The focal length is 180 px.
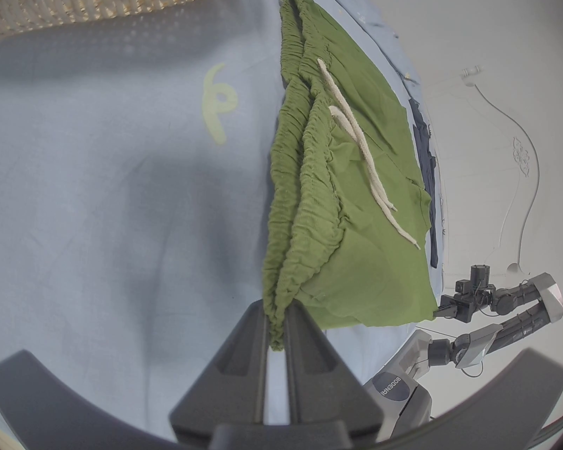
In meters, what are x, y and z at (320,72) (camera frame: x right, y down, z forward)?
(0.037, -0.134, 0.128)

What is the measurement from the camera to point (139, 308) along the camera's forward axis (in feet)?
0.22

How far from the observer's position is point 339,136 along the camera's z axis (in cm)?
14.0

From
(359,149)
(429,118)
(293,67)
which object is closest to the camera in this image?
(293,67)

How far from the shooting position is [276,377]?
4.50 inches

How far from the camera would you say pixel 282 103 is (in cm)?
12.3

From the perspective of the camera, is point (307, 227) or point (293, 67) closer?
point (307, 227)

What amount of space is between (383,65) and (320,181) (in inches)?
25.21

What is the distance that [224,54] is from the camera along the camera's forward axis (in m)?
0.09

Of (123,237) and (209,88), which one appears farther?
(209,88)

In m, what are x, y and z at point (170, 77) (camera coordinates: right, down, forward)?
(-0.063, -0.083, 0.072)

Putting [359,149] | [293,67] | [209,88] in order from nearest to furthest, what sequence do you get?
1. [209,88]
2. [293,67]
3. [359,149]

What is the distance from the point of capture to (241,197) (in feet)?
0.34

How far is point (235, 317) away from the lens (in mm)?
98

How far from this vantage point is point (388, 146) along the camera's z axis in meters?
0.23

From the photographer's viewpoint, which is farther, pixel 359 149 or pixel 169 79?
pixel 359 149

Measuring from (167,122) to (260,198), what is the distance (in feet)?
0.22

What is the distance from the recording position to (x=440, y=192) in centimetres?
83.6

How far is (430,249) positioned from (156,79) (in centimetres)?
77.5

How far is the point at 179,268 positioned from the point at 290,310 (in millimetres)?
57

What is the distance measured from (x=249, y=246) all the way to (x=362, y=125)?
186mm

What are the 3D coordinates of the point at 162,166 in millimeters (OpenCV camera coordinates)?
(-58, -28, 75)

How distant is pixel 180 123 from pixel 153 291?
8.6 cm
